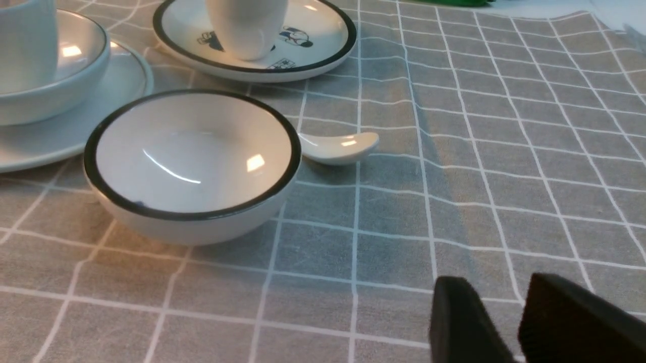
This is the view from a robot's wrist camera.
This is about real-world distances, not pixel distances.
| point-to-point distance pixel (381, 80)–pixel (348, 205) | 16.9 centimeters |
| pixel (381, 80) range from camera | 42.9 centimeters |
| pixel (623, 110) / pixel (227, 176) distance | 38.5 centimeters |
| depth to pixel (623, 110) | 44.0 centimeters |
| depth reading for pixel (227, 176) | 27.7 centimeters |
